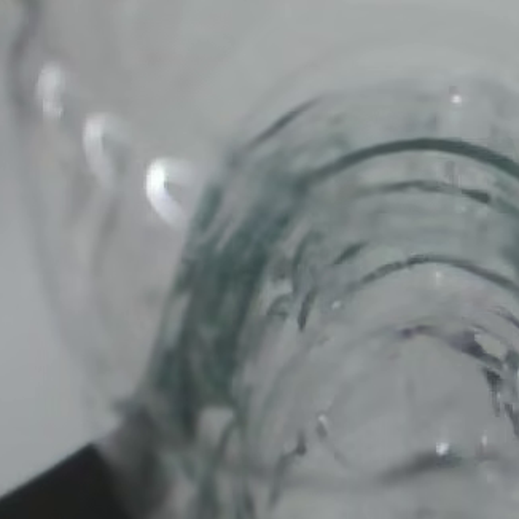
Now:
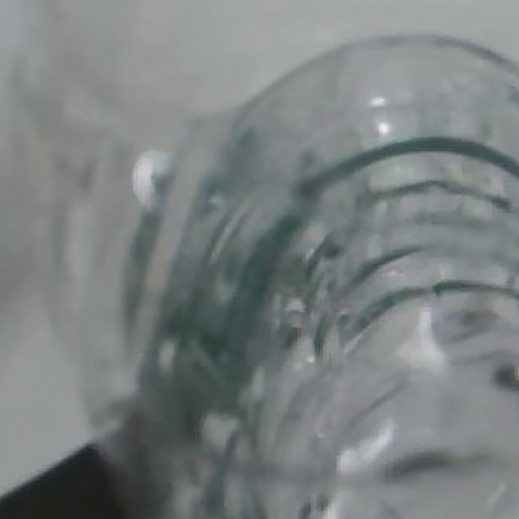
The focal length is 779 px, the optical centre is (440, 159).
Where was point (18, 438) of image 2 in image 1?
out of view
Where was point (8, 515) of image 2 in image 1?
on the gripper
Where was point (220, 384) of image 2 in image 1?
on the gripper
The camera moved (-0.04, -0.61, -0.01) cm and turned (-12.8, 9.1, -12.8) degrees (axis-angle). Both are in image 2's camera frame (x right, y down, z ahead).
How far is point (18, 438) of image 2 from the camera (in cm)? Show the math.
Same point in image 1: out of view, so can't triangulate
Depth ≈ 21.0 cm
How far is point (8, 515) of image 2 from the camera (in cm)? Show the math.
Same point in image 1: it moves with the camera, so can't triangulate
Depth ≈ 6.6 cm
